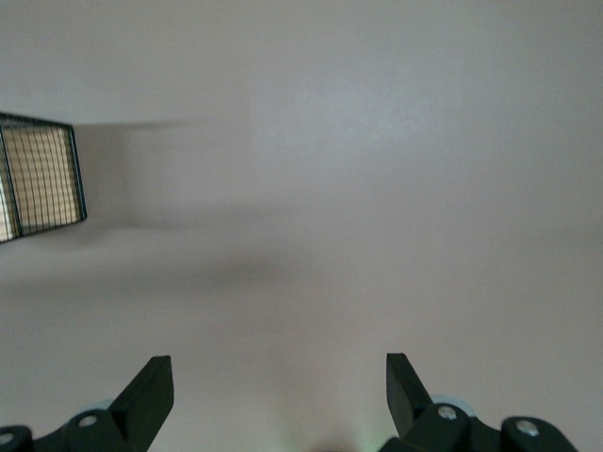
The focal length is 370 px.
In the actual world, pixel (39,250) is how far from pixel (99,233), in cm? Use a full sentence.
distance from pixel (39,250) to pixel (99,233) is roughly 11 centimeters
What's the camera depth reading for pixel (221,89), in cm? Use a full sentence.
Pixel (221,89) has a depth from the camera of 58 centimeters.
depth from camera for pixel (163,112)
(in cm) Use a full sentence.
The depth of pixel (163,112) is 58 centimeters.
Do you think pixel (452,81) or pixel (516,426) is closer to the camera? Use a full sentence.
Measured from the camera, the closer of pixel (452,81) and pixel (516,426) is pixel (516,426).
